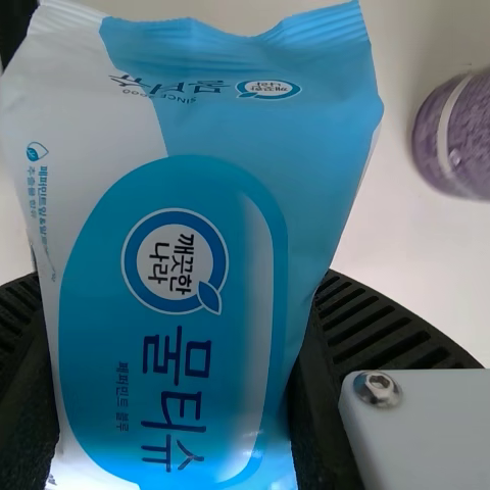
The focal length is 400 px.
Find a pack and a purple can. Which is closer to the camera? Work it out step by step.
Pack: at (200, 214), depth ≈ 7.1 cm
Purple can: at (474, 133), depth ≈ 14.7 cm
Depths: 7.1 < 14.7
Answer: pack
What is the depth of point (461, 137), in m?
0.154
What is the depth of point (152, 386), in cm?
7.6
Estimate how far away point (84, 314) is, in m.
0.075
